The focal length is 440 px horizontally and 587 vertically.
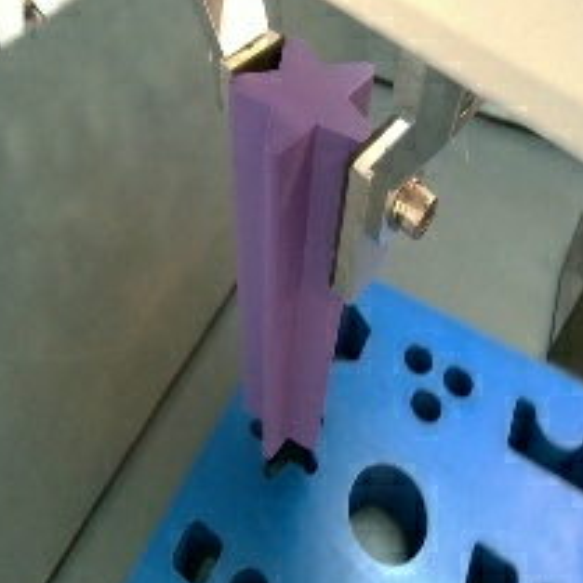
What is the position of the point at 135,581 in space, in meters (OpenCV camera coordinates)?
(-0.083, 0.116, 0.225)

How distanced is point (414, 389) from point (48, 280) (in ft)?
0.797

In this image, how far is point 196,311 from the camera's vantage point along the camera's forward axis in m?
0.367

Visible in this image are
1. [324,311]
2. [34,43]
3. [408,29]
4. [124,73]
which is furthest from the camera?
[124,73]

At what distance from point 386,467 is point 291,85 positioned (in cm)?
19.0

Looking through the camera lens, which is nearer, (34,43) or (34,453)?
(34,453)

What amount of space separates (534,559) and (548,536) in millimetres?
14

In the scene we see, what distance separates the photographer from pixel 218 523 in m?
0.241

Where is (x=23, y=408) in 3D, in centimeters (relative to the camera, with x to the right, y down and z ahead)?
(-16.5, 5.4, 25.9)

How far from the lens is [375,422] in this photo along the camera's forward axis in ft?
0.891

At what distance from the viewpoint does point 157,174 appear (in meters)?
0.350

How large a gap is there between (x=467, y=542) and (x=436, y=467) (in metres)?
0.034

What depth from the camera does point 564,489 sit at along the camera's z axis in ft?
0.818

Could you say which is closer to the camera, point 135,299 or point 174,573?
point 174,573

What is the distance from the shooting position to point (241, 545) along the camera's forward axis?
23.5 centimetres

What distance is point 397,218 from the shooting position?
116 millimetres

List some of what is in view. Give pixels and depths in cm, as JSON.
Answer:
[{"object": "blue block", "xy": [456, 536], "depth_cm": 23.6}]

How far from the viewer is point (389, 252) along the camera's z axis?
417 mm
